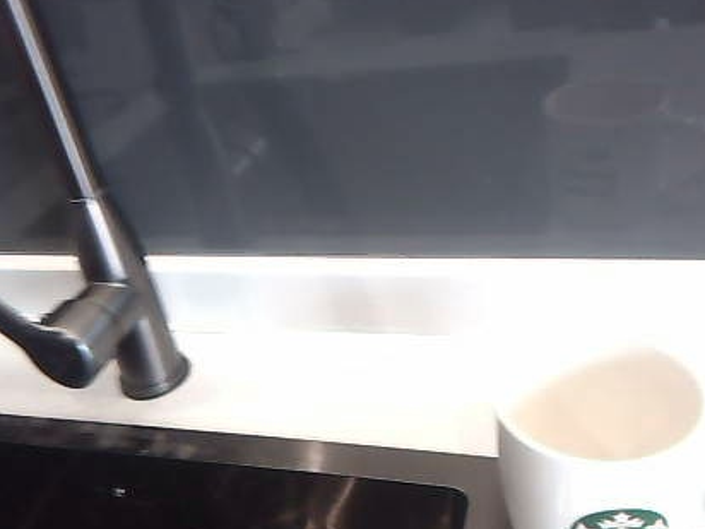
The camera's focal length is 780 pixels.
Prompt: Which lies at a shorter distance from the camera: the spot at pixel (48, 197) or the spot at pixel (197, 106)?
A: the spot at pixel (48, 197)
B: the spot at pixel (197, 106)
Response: B

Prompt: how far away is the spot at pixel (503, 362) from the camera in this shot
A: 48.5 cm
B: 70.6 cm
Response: A

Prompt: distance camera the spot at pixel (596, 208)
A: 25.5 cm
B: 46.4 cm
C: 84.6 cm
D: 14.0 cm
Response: B

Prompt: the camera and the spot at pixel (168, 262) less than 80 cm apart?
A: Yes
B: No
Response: A

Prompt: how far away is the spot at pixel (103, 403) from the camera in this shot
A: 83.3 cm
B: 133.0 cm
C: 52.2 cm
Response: C

